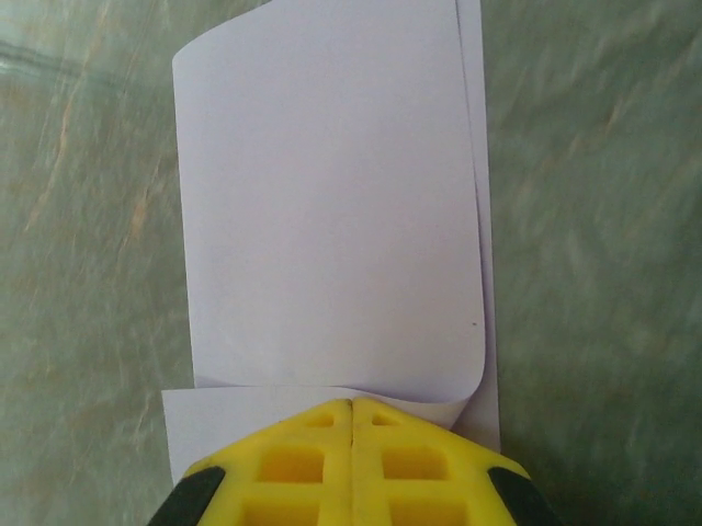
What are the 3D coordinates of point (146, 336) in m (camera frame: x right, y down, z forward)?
(-0.083, 0.031, 0.169)

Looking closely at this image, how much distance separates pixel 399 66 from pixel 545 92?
0.096 feet

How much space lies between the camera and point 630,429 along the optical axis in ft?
0.21

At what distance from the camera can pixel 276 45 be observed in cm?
10.9

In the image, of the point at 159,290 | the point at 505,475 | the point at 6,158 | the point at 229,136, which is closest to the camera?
the point at 505,475

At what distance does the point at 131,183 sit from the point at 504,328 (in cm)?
16.4

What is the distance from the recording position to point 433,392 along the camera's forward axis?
0.268 feet

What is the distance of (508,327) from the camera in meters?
0.07

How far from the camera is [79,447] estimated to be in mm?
223

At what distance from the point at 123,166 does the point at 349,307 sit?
0.14 meters

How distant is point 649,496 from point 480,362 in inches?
1.17

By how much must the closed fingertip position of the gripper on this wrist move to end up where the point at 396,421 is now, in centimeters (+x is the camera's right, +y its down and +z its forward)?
(0.7, -0.5, -1.4)

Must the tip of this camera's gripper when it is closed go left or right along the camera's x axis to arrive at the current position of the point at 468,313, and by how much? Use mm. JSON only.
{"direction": "right", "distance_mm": 20}

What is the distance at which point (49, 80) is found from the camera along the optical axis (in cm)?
25.6

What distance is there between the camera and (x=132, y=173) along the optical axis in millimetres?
177

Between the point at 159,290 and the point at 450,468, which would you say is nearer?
the point at 450,468

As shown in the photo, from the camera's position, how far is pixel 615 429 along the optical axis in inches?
2.52

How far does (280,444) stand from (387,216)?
0.153ft

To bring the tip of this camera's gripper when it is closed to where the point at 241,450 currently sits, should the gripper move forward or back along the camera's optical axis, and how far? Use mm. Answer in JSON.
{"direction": "back", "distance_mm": 24}

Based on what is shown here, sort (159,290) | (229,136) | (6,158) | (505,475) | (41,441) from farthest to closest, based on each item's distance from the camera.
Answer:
(6,158), (41,441), (159,290), (229,136), (505,475)

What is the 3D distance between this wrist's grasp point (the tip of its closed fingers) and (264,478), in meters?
0.03

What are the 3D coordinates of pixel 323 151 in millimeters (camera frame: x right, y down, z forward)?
(-7, -25, 98)

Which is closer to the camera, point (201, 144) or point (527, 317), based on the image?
point (527, 317)

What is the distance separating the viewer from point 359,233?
9.2cm

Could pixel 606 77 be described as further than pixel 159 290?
No

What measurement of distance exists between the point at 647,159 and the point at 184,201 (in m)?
0.13

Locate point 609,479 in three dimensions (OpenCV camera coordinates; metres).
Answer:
(0.039, 0.033, 0.064)
